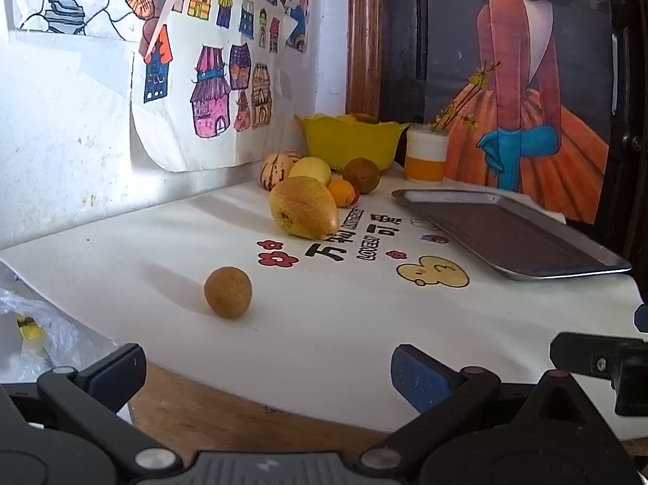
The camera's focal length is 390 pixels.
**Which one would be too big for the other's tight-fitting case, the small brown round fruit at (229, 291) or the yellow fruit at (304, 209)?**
the yellow fruit

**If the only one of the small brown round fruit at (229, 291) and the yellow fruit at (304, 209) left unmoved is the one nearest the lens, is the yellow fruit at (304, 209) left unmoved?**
no

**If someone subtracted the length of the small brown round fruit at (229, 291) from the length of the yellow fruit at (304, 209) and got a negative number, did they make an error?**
yes

